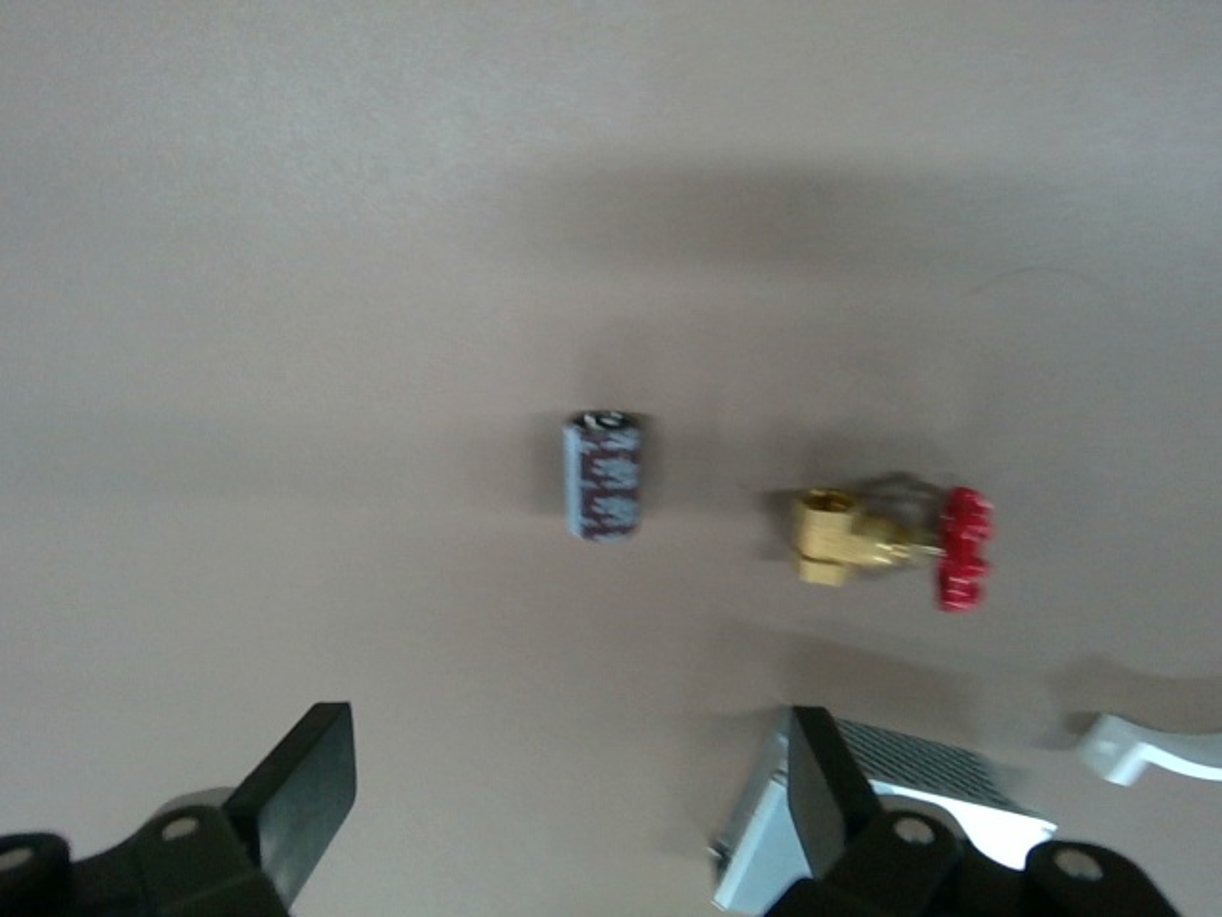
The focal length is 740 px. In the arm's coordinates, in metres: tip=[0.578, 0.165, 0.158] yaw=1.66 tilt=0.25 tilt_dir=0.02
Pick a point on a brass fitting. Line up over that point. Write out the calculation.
Brass fitting: at (837, 539)
Spot straight below the gripper: (596, 507)
Offset right in the picture ≈ 0.098 m
Offset up in the picture ≈ -0.017 m
Picture right, in the arm's axes = (cos(yaw), sin(yaw)) = (cos(1.66), sin(1.66)) = (-0.089, 0.996)
Picture up, in the arm's axes = (-sin(yaw), cos(yaw)) = (-0.996, -0.089)
Move = offset right * picture right + offset up * picture up = 0.098 * (-0.089, 0.996) + (-0.017) * (-0.996, -0.089) = (0.008, 0.099) m
Target = tip + move = (0.578, 0.165) + (0.008, 0.099) = (0.586, 0.264) m
Length of the move = sqrt(0.008^2 + 0.099^2) = 0.099 m
Lined up before moving (within 0.02 m)? 0.099 >= 0.02, so no
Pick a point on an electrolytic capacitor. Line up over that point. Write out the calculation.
Electrolytic capacitor: at (600, 438)
Spot straight below the gripper: (596, 507)
Offset right in the picture ≈ 0.002 m
Offset up in the picture ≈ 0.028 m
Picture right, in the arm's axes = (cos(yaw), sin(yaw)) = (cos(1.66), sin(1.66)) = (-0.089, 0.996)
Picture up, in the arm's axes = (-sin(yaw), cos(yaw)) = (-0.996, -0.089)
Move = offset right * picture right + offset up * picture up = 0.002 * (-0.089, 0.996) + 0.028 * (-0.996, -0.089) = (-0.028, -0.001) m
Target = tip + move = (0.578, 0.165) + (-0.028, -0.001) = (0.550, 0.164) m
Length of the move = sqrt((-0.028)^2 + (-0.001)^2) = 0.028 m
Lined up before moving (within 0.02 m)? 0.028 >= 0.02, so no
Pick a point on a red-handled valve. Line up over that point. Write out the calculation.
Red-handled valve: at (969, 514)
Spot straight below the gripper: (596, 507)
Offset right in the picture ≈ 0.144 m
Offset up in the picture ≈ -0.001 m
Picture right, in the arm's axes = (cos(yaw), sin(yaw)) = (cos(1.66), sin(1.66)) = (-0.089, 0.996)
Picture up, in the arm's axes = (-sin(yaw), cos(yaw)) = (-0.996, -0.089)
Move = offset right * picture right + offset up * picture up = 0.144 * (-0.089, 0.996) + (-0.001) * (-0.996, -0.089) = (-0.012, 0.144) m
Target = tip + move = (0.578, 0.165) + (-0.012, 0.144) = (0.566, 0.309) m
Length of the move = sqrt((-0.012)^2 + 0.144^2) = 0.144 m
Lined up before moving (within 0.02 m)? 0.144 >= 0.02, so no
